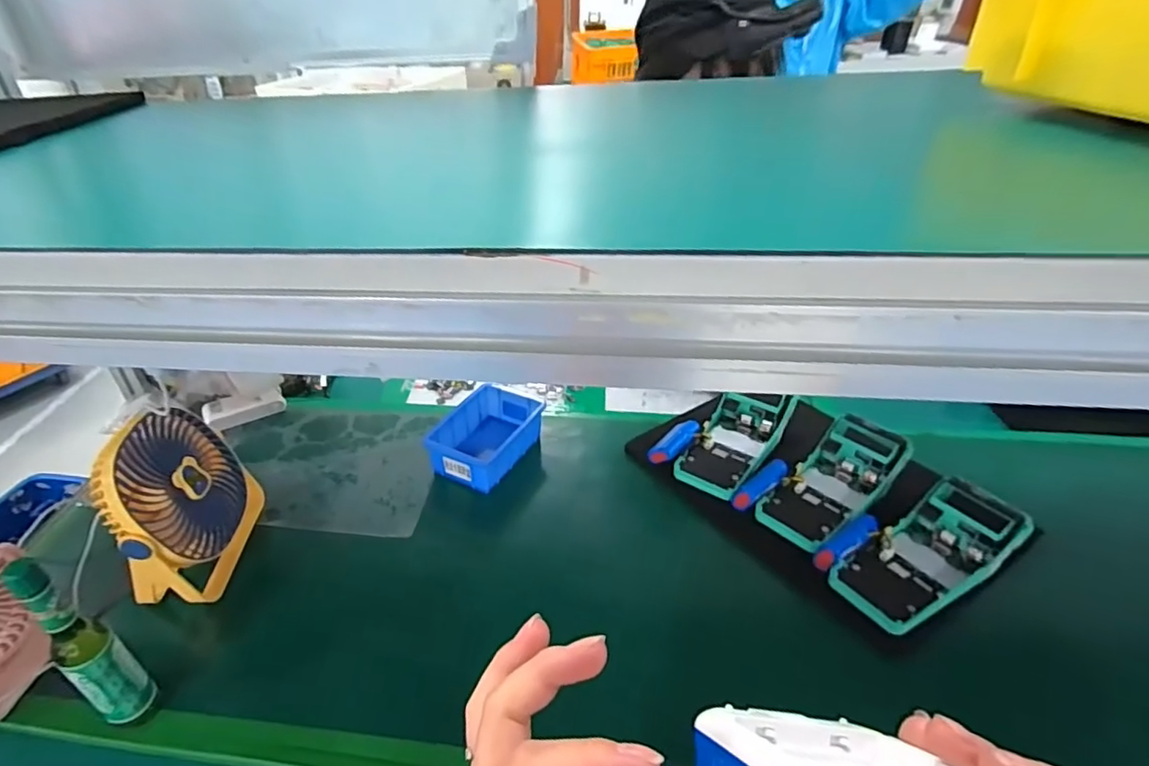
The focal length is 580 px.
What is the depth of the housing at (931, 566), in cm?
53.7
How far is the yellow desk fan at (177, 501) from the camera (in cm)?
59.3
